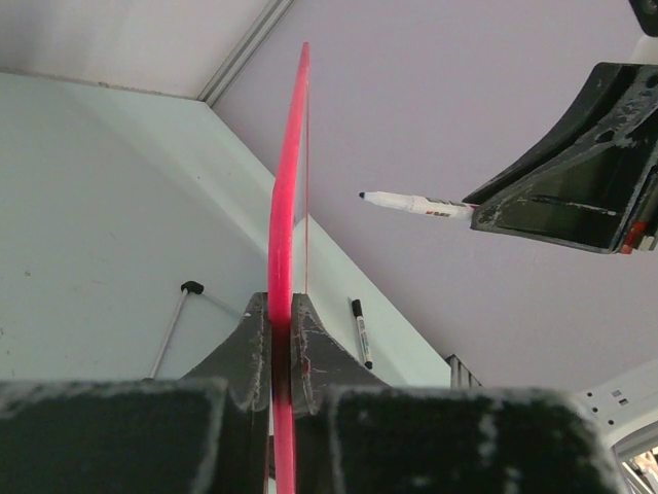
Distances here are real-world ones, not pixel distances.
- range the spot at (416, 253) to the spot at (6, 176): 0.686 metres
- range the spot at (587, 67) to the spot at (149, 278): 0.743 metres
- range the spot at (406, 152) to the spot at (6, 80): 0.629 metres
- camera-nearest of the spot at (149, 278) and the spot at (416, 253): the spot at (149, 278)
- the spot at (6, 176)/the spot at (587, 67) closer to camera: the spot at (6, 176)
